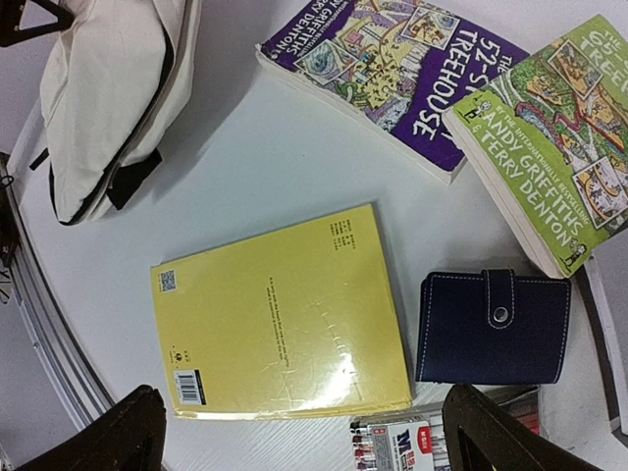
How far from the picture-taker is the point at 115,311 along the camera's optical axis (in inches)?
13.16

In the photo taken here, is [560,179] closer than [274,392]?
Yes

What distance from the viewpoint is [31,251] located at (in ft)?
1.396

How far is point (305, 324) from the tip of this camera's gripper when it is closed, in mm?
149

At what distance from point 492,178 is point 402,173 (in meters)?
0.072

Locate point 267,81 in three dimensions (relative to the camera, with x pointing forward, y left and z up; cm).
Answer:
(29.9, 3.8, 14.7)

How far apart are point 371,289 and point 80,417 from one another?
0.410 metres

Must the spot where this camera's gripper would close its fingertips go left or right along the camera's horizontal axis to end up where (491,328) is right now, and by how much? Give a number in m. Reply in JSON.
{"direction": "right", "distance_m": 0.117}

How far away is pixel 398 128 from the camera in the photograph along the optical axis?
0.736ft

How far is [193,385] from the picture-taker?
0.270m

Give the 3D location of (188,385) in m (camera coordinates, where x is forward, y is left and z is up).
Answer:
(0.272, 0.106, -0.134)

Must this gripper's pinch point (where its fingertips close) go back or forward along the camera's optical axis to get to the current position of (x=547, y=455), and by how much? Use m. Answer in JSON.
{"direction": "back", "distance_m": 0.042}

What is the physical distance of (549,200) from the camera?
0.172 meters

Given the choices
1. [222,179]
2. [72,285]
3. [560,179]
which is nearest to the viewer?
[560,179]

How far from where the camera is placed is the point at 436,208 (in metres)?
0.234

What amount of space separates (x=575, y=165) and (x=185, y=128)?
1.138 feet

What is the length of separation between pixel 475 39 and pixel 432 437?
30.2cm

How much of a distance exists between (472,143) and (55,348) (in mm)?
529

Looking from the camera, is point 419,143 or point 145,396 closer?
point 145,396

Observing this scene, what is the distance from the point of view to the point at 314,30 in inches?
10.24

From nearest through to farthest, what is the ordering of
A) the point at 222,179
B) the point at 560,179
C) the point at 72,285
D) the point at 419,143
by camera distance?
the point at 560,179 < the point at 419,143 < the point at 222,179 < the point at 72,285

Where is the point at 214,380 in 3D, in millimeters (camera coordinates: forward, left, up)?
(263, 79, -122)

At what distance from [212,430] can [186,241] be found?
0.181 meters

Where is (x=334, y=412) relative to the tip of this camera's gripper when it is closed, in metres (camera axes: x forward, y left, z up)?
(0.132, -0.018, -0.079)

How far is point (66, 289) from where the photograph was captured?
378 mm

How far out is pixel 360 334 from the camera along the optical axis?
0.748 ft

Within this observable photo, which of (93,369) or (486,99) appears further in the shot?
(93,369)
